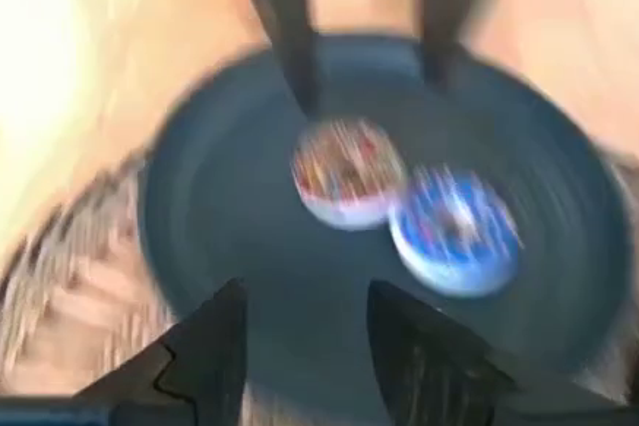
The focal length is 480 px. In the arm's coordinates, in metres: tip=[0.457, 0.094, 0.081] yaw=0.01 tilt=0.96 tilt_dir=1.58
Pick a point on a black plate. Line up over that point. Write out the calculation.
Black plate: pixel (228, 227)
Going straight down, the gripper lands at: (291, 391)
Offset right in the picture ~ -0.023 m
Offset up in the picture ~ 0.071 m
Picture right, in the arm's axes = (cos(yaw), sin(yaw)) = (cos(0.01), sin(0.01)) = (1.000, 0.010)
Picture up, in the arm's axes = (-sin(yaw), cos(yaw)) = (-0.010, 1.000)
Move = offset right * picture right + offset up * picture up = -0.023 * (1.000, 0.010) + 0.071 * (-0.010, 1.000) = (-0.024, 0.071) m
Target = tip + move = (0.457, 0.094) + (-0.024, 0.071) = (0.433, 0.165) m
Length of the move = sqrt((-0.024)**2 + 0.071**2) = 0.075 m
Lined up before the move (within 0.02 m)? 0.075 >= 0.02, so no
